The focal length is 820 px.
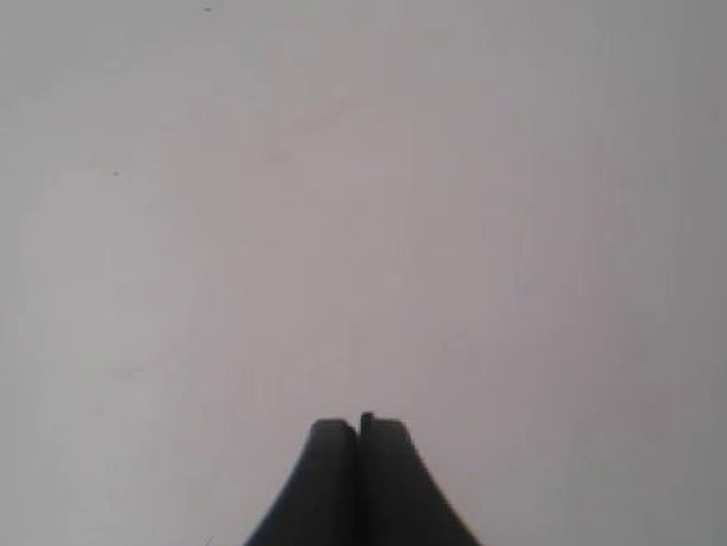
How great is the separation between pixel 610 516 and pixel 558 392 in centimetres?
4.9

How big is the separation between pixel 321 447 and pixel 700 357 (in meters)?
0.254

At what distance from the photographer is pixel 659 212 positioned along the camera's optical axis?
0.328 metres

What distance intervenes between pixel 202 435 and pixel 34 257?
9.6 centimetres

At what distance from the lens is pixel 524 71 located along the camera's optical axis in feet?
1.096

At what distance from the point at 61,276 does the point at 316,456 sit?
248mm

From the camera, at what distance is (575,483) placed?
31.5 centimetres

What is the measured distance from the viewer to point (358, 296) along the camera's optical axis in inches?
12.69

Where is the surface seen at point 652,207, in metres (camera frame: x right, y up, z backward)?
(0.113, 0.026, -0.328)

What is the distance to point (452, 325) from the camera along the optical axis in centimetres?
32.1

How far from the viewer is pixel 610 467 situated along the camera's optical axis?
316 millimetres

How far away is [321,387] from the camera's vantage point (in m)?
0.318

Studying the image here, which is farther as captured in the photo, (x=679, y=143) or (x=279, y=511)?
(x=679, y=143)

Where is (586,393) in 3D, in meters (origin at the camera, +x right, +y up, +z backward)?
(0.085, -0.046, -0.319)

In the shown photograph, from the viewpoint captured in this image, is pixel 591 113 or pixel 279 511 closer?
pixel 279 511

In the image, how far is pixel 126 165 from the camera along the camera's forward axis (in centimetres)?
32.8

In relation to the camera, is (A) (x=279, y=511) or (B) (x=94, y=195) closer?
(A) (x=279, y=511)

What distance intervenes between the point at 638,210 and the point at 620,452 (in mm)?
93

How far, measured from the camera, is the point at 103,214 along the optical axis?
12.80 inches

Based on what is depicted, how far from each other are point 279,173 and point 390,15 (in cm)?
7.9

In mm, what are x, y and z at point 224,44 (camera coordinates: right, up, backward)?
(-57, 93, -334)
